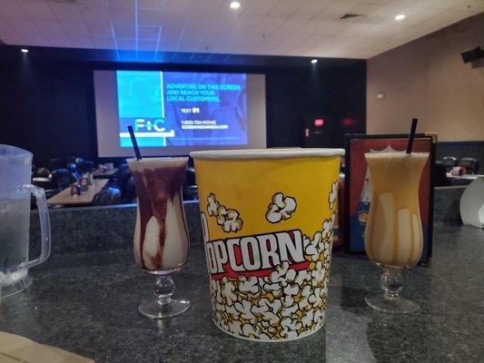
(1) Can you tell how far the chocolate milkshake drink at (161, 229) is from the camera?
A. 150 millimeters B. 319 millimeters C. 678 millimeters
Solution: C
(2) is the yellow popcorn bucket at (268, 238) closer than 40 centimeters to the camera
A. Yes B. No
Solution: B
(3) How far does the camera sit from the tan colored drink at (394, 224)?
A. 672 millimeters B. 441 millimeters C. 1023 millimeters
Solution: A
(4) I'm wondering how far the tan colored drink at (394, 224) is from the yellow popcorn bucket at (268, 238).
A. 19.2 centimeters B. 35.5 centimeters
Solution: A
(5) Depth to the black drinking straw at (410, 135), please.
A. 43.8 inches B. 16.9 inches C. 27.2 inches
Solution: C
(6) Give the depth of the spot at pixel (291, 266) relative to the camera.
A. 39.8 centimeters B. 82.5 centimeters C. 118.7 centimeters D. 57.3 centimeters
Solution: D
